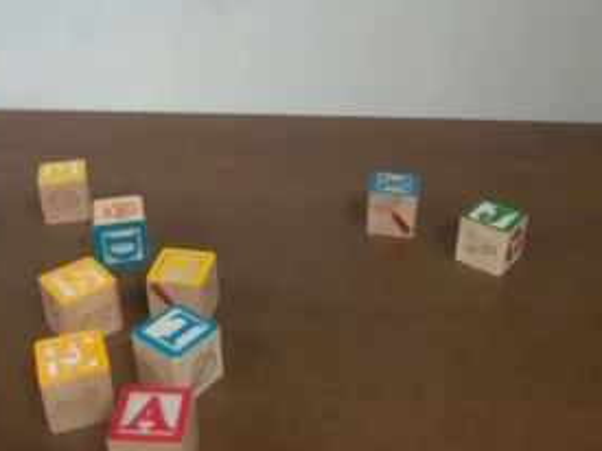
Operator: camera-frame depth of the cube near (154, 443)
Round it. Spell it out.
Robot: Twenty-eight centimetres
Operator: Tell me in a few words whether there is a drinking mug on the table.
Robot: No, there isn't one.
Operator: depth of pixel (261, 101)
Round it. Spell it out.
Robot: Sixty-three centimetres
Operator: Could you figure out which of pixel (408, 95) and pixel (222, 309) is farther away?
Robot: Pixel (408, 95)
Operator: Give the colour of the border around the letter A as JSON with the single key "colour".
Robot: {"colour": "red"}
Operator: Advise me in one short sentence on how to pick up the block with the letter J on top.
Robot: Grip it gently by two opposite side faces and lift it straight up.
